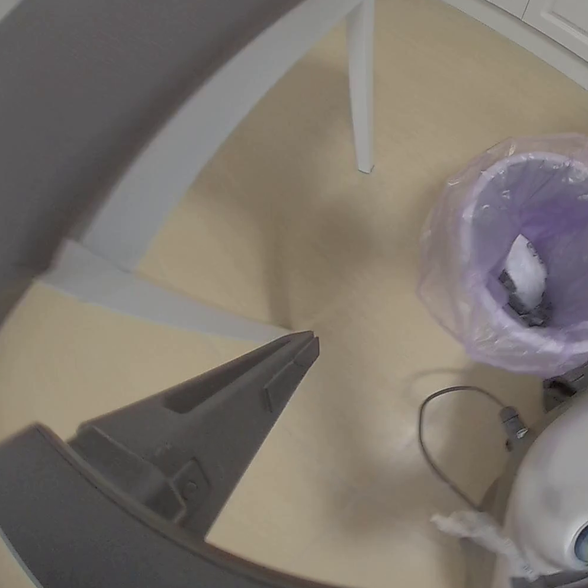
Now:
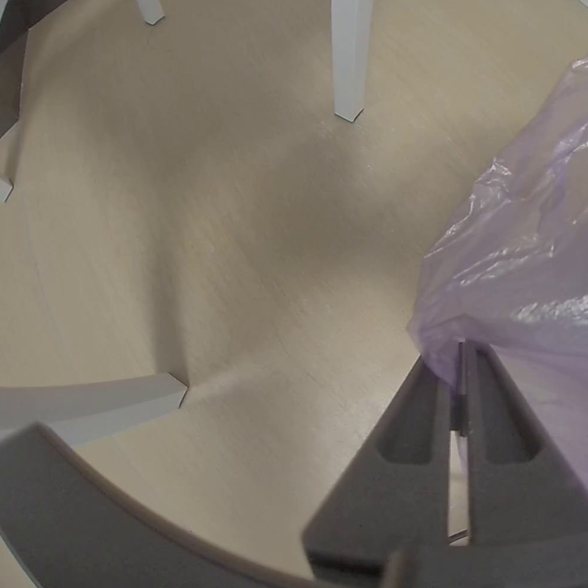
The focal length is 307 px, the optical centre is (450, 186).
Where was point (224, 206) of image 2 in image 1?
[303, 230]
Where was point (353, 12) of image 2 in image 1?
[364, 122]
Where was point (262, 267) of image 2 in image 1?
[330, 259]
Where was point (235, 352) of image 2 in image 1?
[319, 306]
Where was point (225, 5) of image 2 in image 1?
[269, 101]
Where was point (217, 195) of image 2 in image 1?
[297, 224]
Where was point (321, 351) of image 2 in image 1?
[367, 300]
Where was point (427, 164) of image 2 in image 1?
[415, 192]
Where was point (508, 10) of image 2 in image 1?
[463, 73]
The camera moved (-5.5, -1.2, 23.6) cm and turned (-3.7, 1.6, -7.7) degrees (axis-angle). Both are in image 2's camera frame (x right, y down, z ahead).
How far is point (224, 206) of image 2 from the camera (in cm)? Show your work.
Match in image 1: (303, 230)
Lens distortion: too large to triangulate
Depth by eye: about 25.5 cm
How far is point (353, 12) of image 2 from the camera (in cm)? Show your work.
Match in image 1: (364, 122)
Lens distortion: too large to triangulate
Depth by eye: about 21.2 cm
